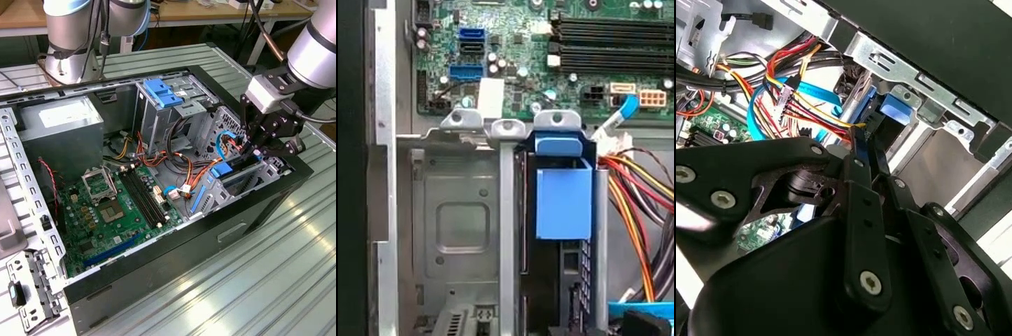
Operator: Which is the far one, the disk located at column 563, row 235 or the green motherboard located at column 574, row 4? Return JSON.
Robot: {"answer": "green motherboard"}
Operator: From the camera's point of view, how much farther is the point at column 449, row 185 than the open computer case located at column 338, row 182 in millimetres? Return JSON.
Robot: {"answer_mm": 173}
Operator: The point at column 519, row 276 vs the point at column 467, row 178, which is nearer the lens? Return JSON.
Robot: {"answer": "point at column 519, row 276"}
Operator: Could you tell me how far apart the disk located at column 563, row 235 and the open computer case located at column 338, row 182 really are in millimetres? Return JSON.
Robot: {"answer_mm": 79}
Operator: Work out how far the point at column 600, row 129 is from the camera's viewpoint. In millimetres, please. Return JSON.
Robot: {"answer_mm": 254}
